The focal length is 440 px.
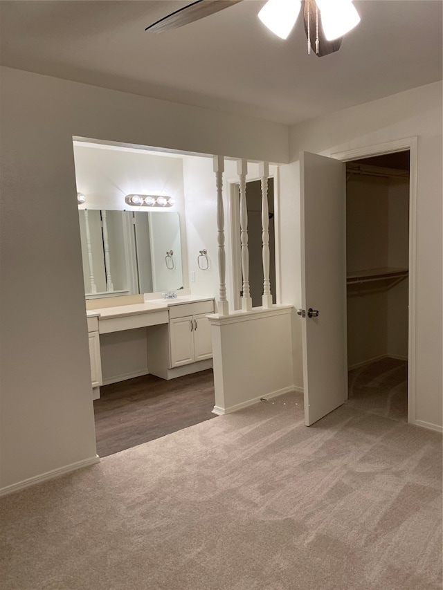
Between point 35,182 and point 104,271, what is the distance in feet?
6.98

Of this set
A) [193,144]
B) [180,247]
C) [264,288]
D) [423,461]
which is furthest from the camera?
[180,247]

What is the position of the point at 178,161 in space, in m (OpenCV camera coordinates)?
(-0.50, -1.58, 5.27)

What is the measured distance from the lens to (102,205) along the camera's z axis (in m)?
4.65

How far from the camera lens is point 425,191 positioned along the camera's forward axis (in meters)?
3.10

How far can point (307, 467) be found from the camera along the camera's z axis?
2.73 m

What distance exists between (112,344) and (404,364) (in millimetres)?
3178

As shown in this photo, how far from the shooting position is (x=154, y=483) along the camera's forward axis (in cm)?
263

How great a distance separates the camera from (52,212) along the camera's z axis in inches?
105

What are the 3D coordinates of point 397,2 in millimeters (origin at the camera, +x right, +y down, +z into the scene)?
(761, -1266, 1923)

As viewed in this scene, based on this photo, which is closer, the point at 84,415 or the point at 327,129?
the point at 84,415

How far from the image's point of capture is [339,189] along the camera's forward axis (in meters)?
3.64

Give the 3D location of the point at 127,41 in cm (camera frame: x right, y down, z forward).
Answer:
(-46, -124, 218)

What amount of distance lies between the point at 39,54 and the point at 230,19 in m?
1.03

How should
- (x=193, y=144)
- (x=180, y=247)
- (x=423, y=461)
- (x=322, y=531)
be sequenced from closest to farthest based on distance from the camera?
(x=322, y=531), (x=423, y=461), (x=193, y=144), (x=180, y=247)

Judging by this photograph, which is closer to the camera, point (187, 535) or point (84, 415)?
point (187, 535)

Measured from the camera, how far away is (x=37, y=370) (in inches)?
105

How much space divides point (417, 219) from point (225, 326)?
1.65 m

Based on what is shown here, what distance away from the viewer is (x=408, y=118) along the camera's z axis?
315 centimetres

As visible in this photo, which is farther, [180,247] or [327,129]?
[180,247]

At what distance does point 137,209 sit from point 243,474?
3.22 metres

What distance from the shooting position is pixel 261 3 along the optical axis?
186 cm

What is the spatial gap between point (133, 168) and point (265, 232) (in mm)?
1853
